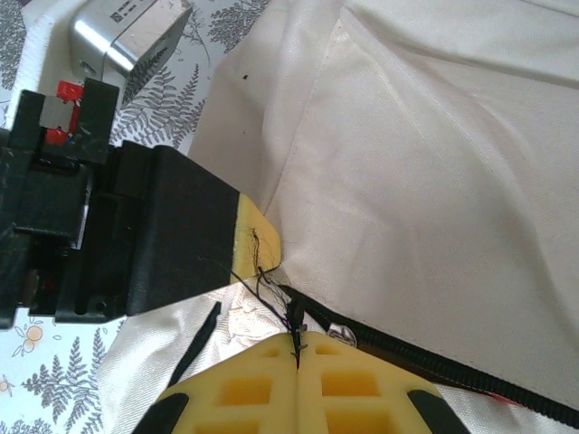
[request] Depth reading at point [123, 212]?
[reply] 12.0 cm.
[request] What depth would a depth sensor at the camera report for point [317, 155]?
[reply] 21.2 cm.
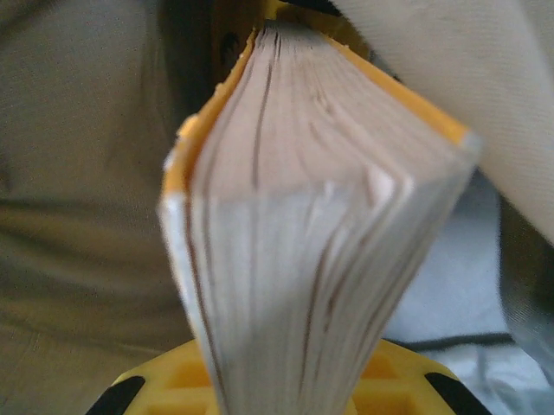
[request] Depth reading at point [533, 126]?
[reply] 6.3 cm.
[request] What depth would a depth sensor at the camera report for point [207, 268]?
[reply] 4.5 cm.
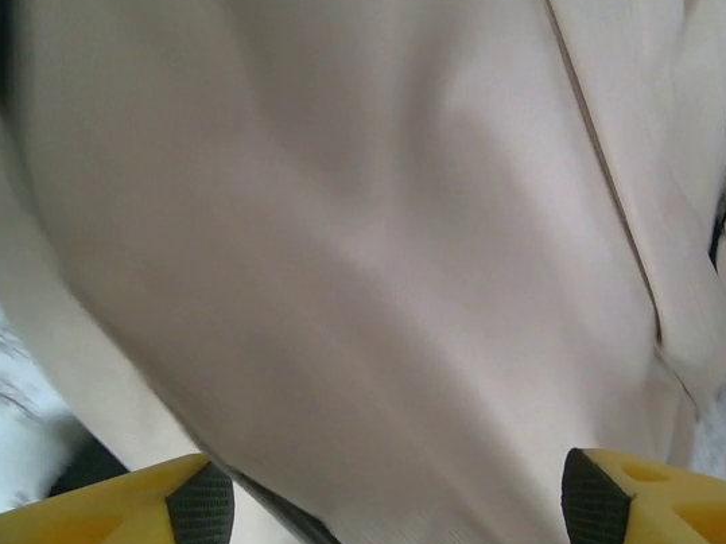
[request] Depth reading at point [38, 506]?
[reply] 7.3 cm.
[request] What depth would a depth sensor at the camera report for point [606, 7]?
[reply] 23.4 cm.
